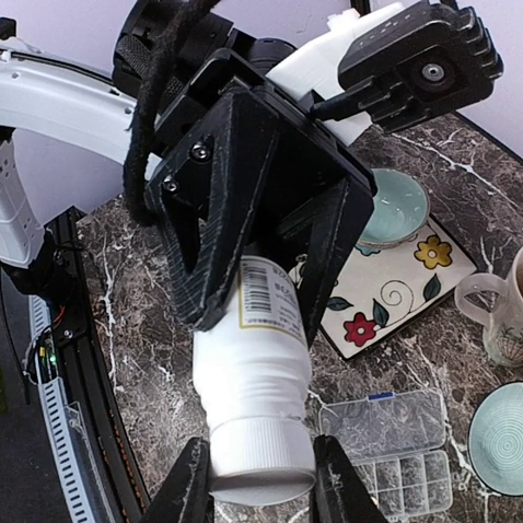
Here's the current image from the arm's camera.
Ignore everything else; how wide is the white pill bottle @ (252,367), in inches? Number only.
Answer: 1.2
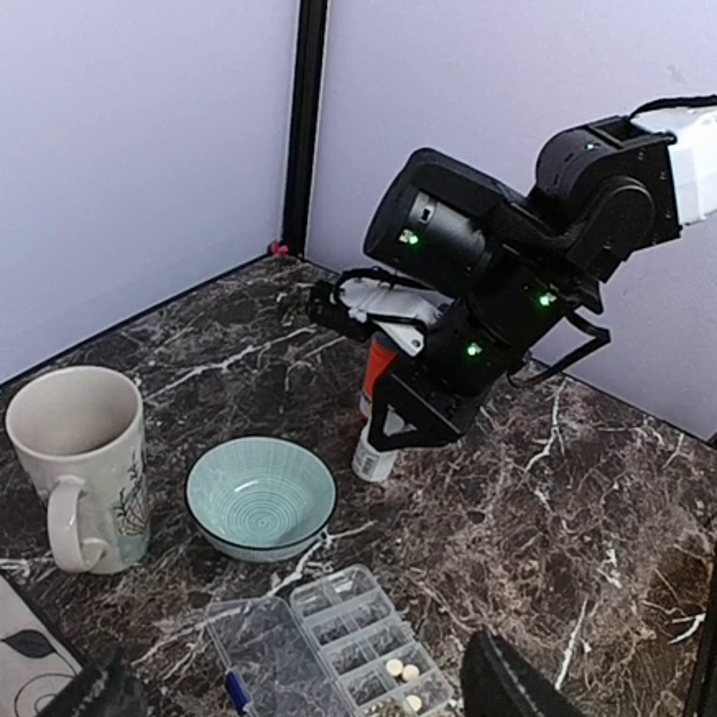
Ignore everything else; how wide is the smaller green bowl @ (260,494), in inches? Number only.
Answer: 4.3
